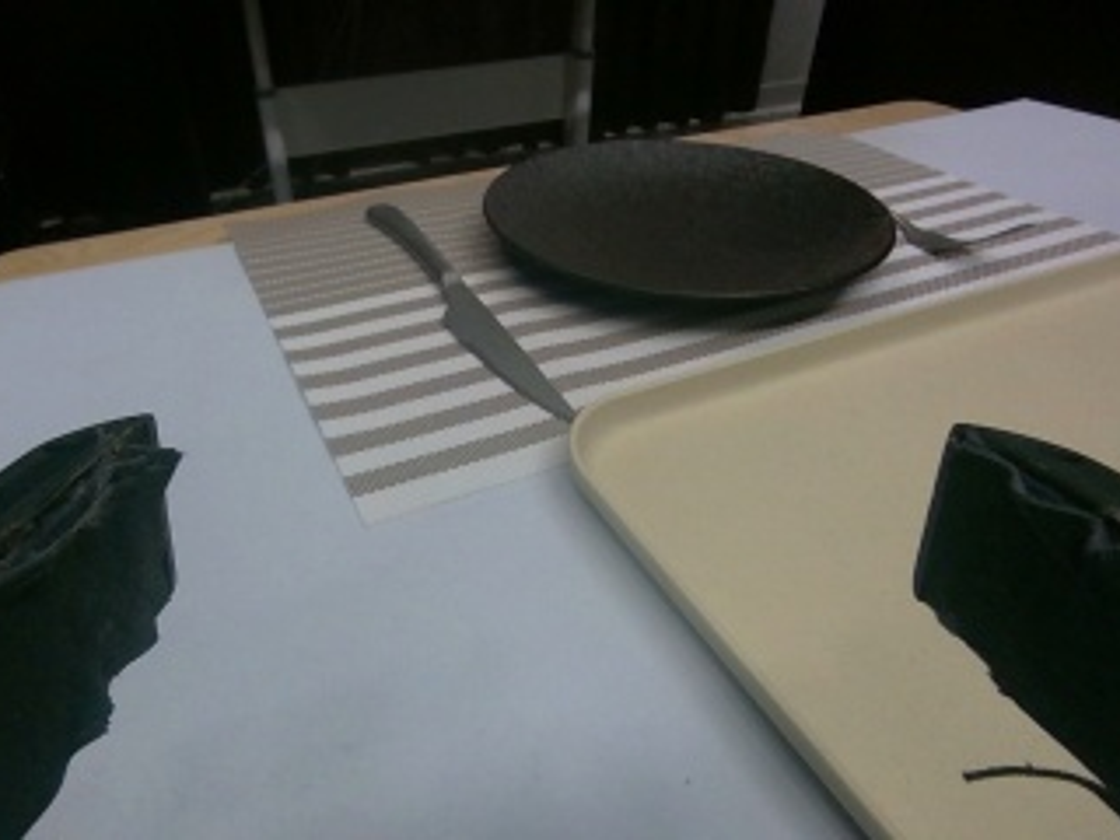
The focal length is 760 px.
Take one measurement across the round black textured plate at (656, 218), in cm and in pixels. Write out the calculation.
Real size ≈ 20.3 cm
Opposite edges: (484, 203), (892, 237)
Apparent size = sqrt((892 - 484)^2 + (237 - 203)^2) = 409 px
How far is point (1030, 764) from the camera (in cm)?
17.8
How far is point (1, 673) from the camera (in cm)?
6.2
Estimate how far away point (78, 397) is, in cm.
30.9
